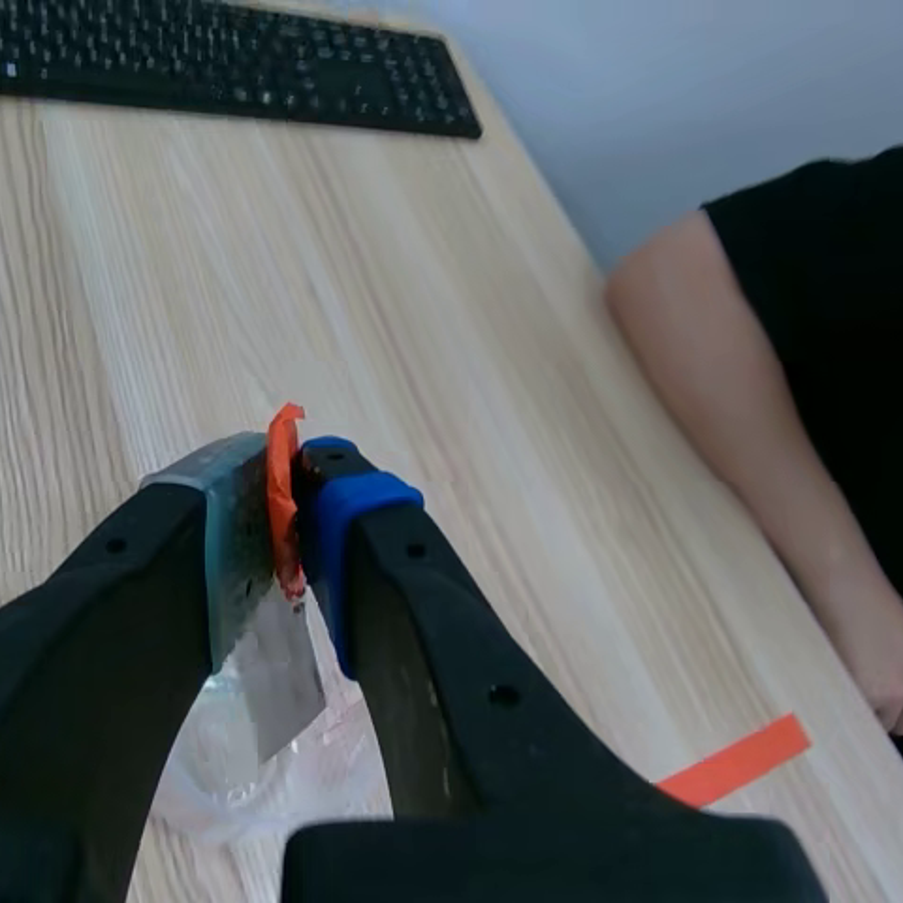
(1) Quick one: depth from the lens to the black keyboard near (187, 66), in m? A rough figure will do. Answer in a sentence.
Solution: The black keyboard near (187, 66) sits 0.52 meters from the camera.
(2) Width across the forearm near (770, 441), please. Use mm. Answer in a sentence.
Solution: Width-wise, the forearm near (770, 441) comes in at 70 millimeters.
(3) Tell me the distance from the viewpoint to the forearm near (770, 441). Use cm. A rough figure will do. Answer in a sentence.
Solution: The forearm near (770, 441) has a depth from the camera of 49 centimeters.
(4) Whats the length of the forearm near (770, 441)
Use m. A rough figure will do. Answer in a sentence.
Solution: The span of the forearm near (770, 441) along its longest direction is 0.29 meters.
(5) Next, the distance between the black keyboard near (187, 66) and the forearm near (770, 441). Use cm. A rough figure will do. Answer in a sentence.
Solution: The black keyboard near (187, 66) and the forearm near (770, 441) are 48 centimeters apart.
